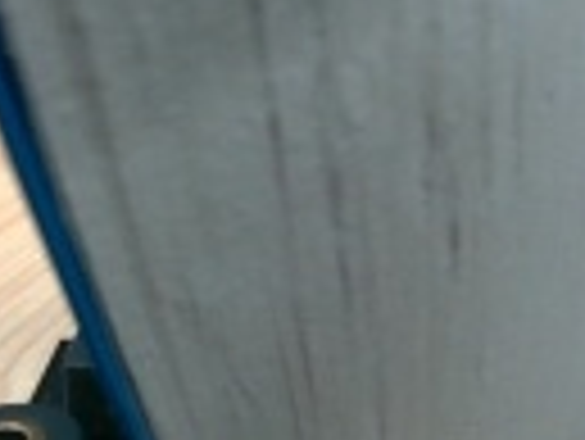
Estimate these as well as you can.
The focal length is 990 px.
Question: Find the distance between the pale page block near (378,220) and the camera.
Answer: Its depth is about 5.5 cm.

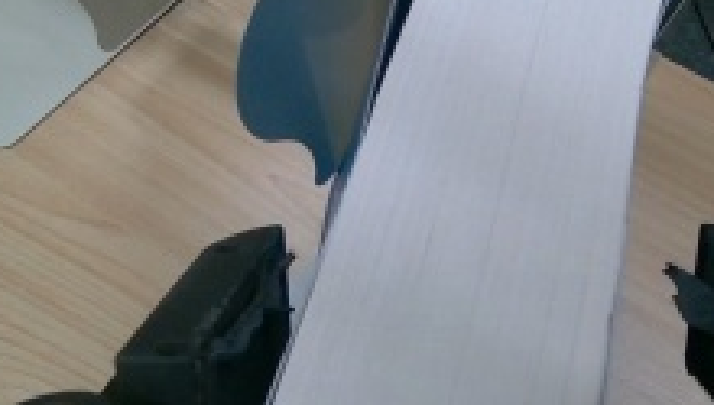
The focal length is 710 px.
Question: Find the distance between the spot at (128,289) and the camera.
Answer: Its depth is about 33.0 cm.

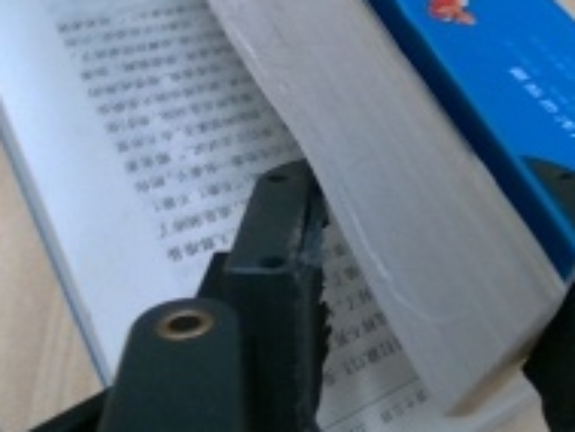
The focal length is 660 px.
Question: Find the distance between the spot at (214,314) and the camera.
Answer: Its depth is about 7.3 cm.

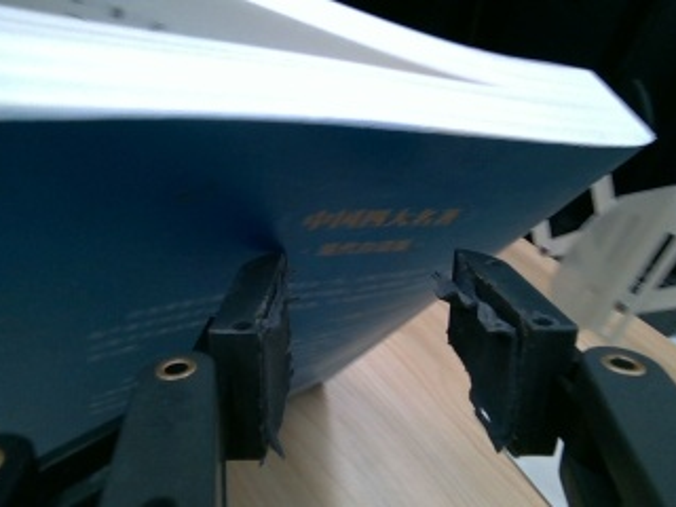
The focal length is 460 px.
Question: Find the distance between the spot at (334,451) and the camera.
Answer: Its depth is about 27.3 cm.

